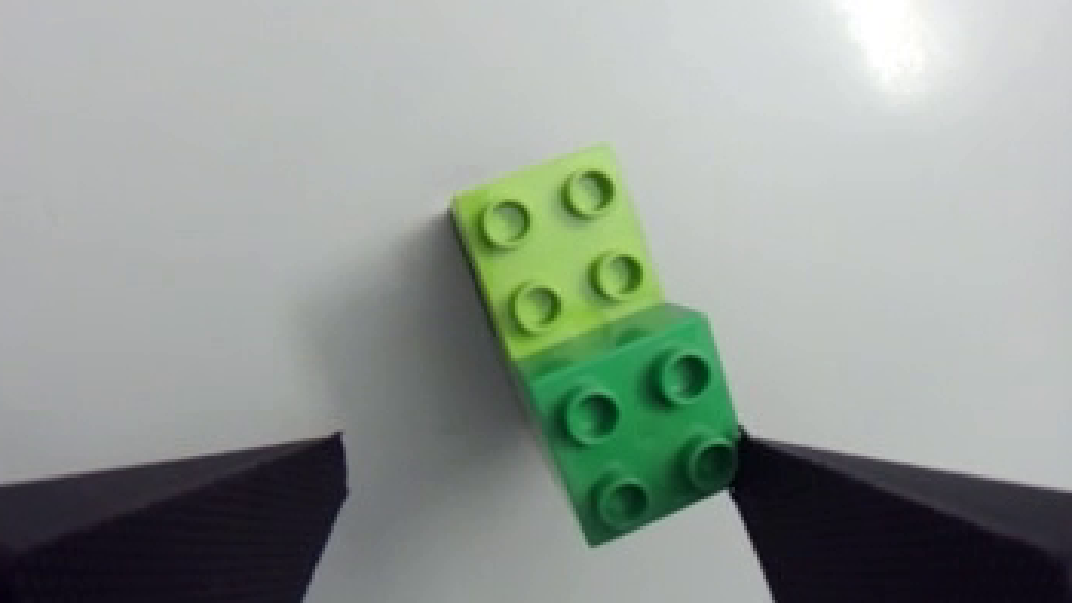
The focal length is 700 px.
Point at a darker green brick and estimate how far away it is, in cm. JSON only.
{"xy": [638, 414], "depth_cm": 10.8}
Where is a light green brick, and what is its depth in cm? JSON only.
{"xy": [565, 249], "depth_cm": 12.5}
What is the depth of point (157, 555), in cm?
6.2
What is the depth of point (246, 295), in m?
0.18
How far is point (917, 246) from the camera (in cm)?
19.2
